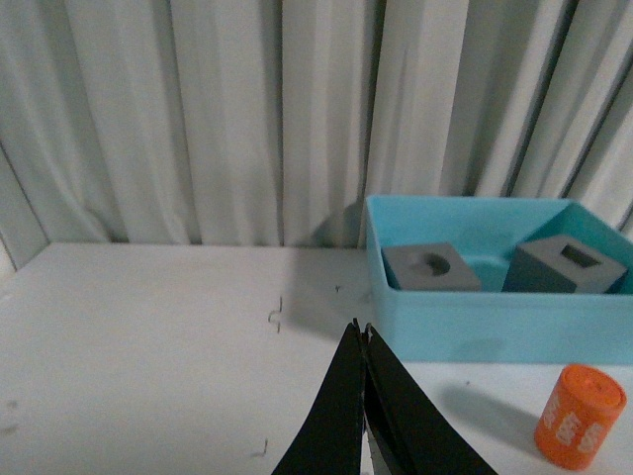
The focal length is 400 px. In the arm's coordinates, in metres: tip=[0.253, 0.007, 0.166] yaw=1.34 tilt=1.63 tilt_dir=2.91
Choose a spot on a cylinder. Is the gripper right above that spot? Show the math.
Cylinder: pixel (581, 417)
Going straight down, the gripper lands: below the image
Offset right in the image ≈ 0.211 m
Offset up in the image ≈ 0.134 m
Image right, in the arm's axes = (cos(yaw), sin(yaw)) = (cos(1.34), sin(1.34)) = (0.229, 0.973)
Image up, in the arm's axes = (-sin(yaw), cos(yaw)) = (-0.973, 0.229)
Move = offset right · image right + offset up · image up = 0.211 · (0.229, 0.973) + 0.134 · (-0.973, 0.229) = (-0.082, 0.236) m
Target = tip + move = (0.253, 0.007) + (-0.082, 0.236) = (0.171, 0.243) m
Distance to move = √((-0.082)² + 0.236²) = 0.250 m
Lined up (within 0.02 m)? 0.250 ≥ 0.02, so no
